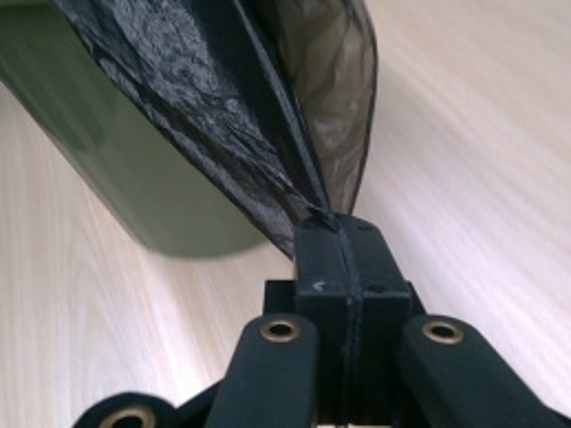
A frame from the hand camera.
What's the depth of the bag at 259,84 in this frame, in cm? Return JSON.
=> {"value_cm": 10}
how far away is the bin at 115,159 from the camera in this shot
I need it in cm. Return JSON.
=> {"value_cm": 24}
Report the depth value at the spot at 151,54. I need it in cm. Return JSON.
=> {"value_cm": 10}
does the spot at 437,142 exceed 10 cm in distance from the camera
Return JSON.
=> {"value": true}
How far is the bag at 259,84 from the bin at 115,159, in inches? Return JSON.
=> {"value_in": 6}
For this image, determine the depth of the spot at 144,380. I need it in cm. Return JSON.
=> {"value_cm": 26}
